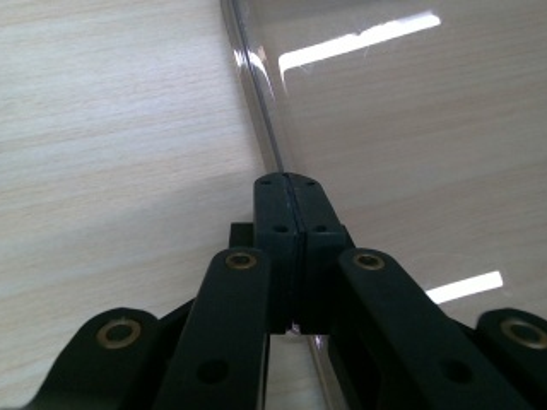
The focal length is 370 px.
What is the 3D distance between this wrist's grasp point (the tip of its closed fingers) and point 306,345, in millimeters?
37

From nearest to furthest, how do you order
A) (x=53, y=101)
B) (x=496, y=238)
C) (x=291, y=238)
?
1. (x=291, y=238)
2. (x=53, y=101)
3. (x=496, y=238)

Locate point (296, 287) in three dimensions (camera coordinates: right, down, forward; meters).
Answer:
(0.005, 0.019, 0.084)

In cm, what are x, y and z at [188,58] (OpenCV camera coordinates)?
(-2.8, -4.8, 12.1)

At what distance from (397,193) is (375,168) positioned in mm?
12

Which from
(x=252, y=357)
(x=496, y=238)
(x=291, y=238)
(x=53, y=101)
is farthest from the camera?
(x=496, y=238)

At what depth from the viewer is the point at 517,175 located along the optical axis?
137 millimetres

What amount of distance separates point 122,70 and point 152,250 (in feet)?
0.190

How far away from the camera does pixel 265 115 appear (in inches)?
4.87

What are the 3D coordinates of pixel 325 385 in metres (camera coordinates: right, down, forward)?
(0.016, 0.057, 0.117)

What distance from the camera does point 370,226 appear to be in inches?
4.94

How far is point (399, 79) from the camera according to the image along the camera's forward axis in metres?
0.133

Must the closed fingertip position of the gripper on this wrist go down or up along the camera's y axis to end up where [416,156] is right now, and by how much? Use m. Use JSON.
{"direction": "up", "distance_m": 0.024}

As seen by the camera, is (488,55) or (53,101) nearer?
(53,101)

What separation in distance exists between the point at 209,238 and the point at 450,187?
85mm

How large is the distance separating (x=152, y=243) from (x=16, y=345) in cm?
4.8

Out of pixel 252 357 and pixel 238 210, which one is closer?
pixel 252 357

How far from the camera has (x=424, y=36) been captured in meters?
0.136

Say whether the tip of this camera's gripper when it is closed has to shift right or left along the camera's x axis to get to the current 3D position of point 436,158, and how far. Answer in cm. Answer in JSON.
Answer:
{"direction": "right", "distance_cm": 5.2}

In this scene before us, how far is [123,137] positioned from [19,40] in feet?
0.144

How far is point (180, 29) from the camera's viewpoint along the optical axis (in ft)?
0.396

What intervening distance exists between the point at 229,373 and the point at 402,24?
5.22 inches

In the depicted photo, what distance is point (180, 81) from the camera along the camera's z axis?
4.70 inches

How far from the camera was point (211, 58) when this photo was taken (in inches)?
4.80

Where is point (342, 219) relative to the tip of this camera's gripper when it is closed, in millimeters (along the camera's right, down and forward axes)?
(18, -3, 11)

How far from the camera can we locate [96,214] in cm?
11.2

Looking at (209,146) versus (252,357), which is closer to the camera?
(252,357)
